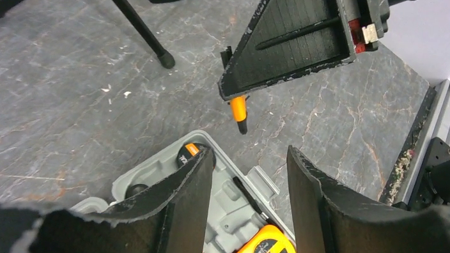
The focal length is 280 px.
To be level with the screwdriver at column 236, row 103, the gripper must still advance 46 millimeters.
